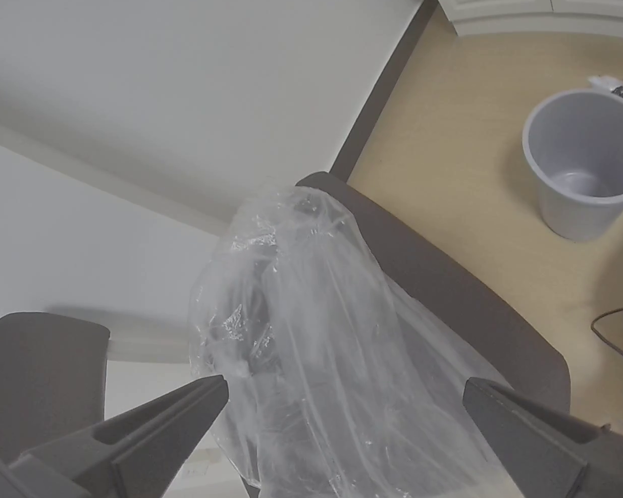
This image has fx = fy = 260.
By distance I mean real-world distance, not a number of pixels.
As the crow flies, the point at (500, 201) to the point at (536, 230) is 12.0 cm.
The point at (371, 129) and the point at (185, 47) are 69.4 cm apart.
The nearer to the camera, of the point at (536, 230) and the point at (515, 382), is the point at (515, 382).
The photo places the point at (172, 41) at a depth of 49.5 cm.
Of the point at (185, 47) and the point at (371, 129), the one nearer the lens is the point at (185, 47).
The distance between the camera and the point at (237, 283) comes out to 27.6 cm.
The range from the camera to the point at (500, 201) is 54.3 cm.
